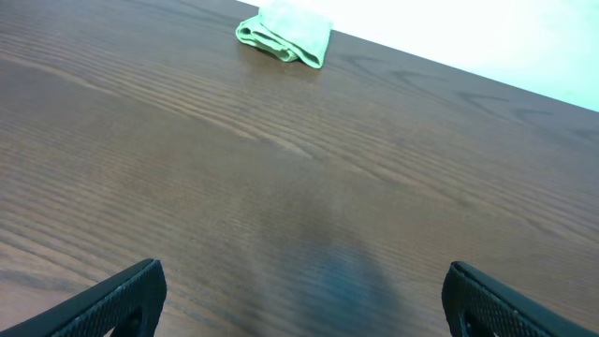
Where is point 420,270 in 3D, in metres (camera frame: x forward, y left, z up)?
(0.256, -0.100, -0.085)

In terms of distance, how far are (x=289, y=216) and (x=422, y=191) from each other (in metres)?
0.150

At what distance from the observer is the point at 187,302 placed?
20.4cm

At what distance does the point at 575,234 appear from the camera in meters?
0.322

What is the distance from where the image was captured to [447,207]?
1.023 feet

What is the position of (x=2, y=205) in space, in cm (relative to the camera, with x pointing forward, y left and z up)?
(22.3, 22.2, -2.7)

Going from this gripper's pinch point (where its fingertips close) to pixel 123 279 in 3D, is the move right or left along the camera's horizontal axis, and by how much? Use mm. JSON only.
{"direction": "left", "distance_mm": 45}

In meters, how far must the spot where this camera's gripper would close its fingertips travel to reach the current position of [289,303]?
0.136

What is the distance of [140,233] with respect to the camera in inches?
9.05

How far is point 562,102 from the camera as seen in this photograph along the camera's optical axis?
0.553 m

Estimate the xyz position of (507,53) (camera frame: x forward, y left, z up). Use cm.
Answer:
(54.1, -37.0, 20.8)

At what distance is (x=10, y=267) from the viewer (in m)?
0.198

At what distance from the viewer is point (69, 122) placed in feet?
0.953

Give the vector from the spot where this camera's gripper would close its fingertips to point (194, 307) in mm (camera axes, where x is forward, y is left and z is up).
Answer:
(107, 71, -59)

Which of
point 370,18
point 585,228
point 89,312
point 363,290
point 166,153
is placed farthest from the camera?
point 370,18

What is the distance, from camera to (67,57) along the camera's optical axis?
0.357 meters

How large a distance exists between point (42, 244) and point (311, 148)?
23.9 centimetres

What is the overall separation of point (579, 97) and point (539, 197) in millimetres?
361

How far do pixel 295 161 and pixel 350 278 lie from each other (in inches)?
5.06

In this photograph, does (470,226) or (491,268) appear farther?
(470,226)

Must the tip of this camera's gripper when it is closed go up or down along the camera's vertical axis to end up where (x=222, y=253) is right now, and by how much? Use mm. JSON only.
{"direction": "down", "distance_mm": 30}

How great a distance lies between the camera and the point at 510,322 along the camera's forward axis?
66 mm

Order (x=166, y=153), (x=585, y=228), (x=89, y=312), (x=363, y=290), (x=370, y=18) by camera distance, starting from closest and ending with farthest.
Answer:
(x=89, y=312) → (x=363, y=290) → (x=166, y=153) → (x=585, y=228) → (x=370, y=18)

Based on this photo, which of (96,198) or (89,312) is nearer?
(89,312)

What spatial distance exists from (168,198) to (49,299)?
0.098 meters

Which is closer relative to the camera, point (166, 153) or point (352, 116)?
point (166, 153)

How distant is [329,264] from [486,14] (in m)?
0.518
